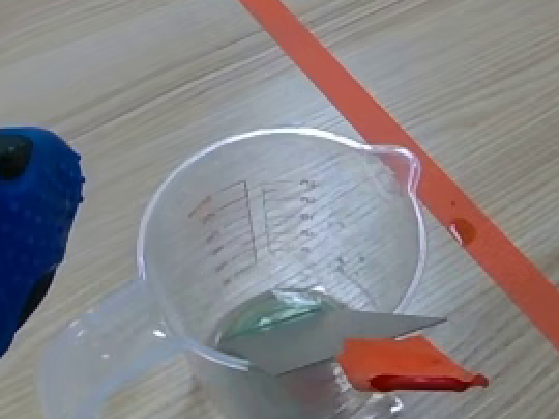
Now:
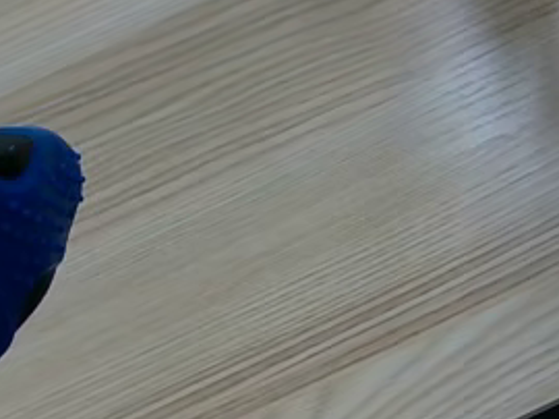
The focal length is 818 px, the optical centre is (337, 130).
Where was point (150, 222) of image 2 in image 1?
out of view
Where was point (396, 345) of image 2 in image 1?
out of view
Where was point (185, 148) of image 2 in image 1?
out of view
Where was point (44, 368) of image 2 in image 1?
out of view
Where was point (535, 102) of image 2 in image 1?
out of view
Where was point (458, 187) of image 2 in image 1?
out of view
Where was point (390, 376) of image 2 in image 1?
out of view
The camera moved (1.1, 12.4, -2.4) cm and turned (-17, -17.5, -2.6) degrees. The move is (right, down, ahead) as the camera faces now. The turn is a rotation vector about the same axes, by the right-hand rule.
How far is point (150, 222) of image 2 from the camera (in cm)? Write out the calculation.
Match in image 1: out of view, so can't triangulate
Depth ≈ 30.2 cm
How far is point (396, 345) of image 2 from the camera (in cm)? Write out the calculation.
Match in image 1: out of view, so can't triangulate
Depth ≈ 26.5 cm
